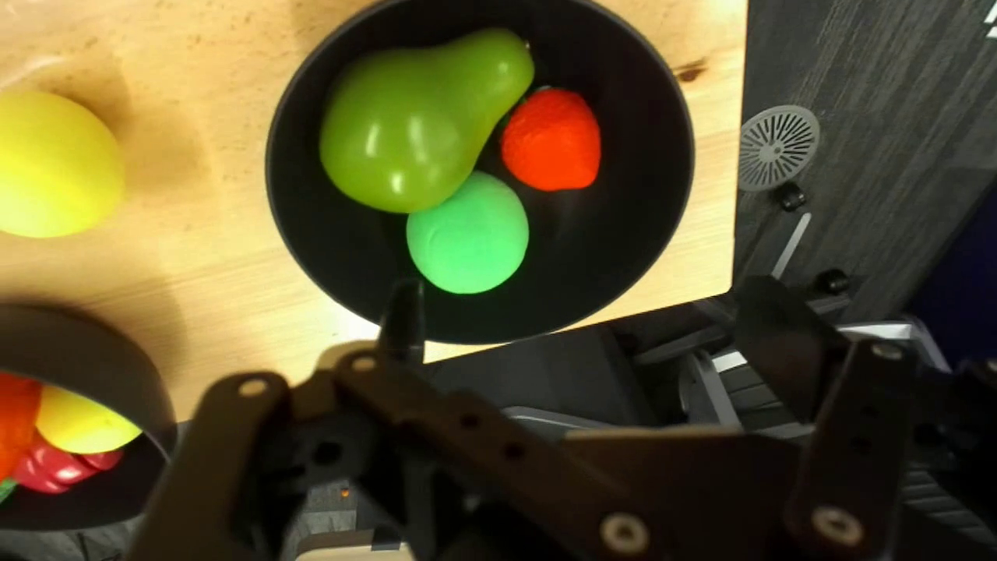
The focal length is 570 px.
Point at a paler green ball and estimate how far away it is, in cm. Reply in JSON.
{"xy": [468, 238], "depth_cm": 25.6}
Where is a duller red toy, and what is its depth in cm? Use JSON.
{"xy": [552, 145], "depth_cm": 24.4}
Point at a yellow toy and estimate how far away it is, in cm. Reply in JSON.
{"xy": [85, 420], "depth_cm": 30.7}
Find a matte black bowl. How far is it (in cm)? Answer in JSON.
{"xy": [623, 242], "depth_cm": 28.1}
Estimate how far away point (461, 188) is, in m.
0.257
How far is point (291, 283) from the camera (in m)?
0.334
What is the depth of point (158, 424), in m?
0.321
